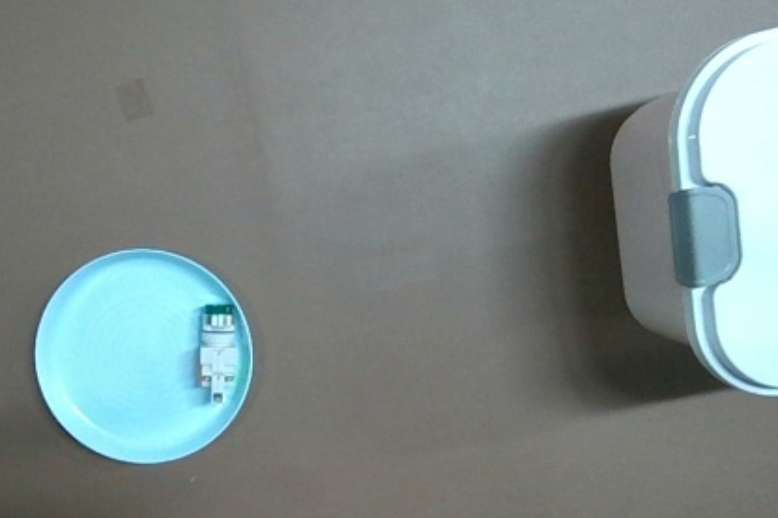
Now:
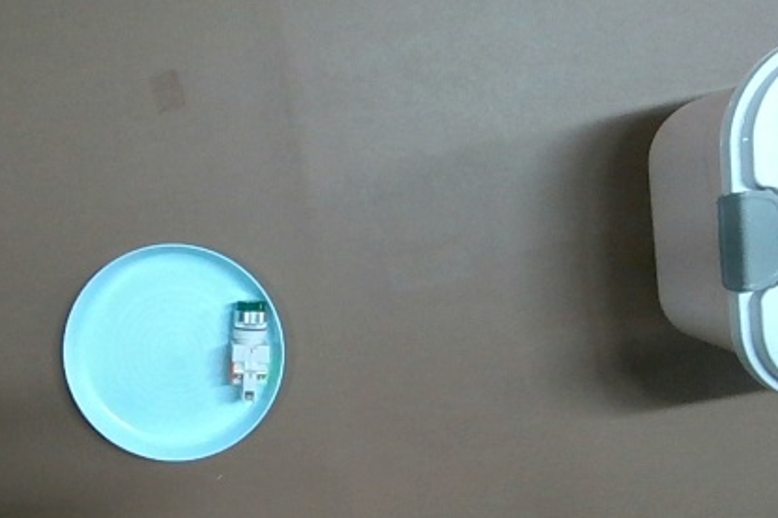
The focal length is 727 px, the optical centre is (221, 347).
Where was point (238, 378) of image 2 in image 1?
[206, 381]
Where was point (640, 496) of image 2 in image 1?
[614, 494]
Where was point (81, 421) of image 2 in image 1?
[56, 427]
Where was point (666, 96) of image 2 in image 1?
[627, 96]
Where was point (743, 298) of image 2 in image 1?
[696, 293]
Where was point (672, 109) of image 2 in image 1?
[632, 109]
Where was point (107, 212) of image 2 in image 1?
[77, 220]
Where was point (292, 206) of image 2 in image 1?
[259, 211]
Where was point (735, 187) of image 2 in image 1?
[684, 184]
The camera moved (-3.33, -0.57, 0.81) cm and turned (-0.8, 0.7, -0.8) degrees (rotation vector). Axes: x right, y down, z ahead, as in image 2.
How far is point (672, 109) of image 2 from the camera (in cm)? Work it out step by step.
Same point in image 1: (632, 109)
Lens distortion: small
With the camera's turn undone = (632, 109) rotated by (0.8, -0.7, 0.8) degrees = (626, 105)
Parallax in x = 626 - 672 = -46 px
Pixels from centre = 626 - 221 = 405 px
Depth = (focal length * move right - pixels from centre * move ahead) / parallax = (727 * (-3.33) - 405 * 0.81) / (-46) = (-2420.91 - 328.05) / (-46) = -2748.96 / (-46) = 59.8 cm
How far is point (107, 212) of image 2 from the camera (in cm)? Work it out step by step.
Same point in image 1: (77, 220)
Lens distortion: small
With the camera's turn undone = (77, 220) rotated by (0.8, -0.7, 0.8) degrees = (69, 207)
Parallax in x = 69 - 107 = -38 px
Pixels from centre = 69 - 221 = -152 px
Depth = (focal length * move right - pixels from centre * move ahead) / parallax = (727 * (-3.33) - (-152) * 0.81) / (-38) = (-2420.91 - (-123.12)) / (-38) = -2297.79 / (-38) = 60.5 cm
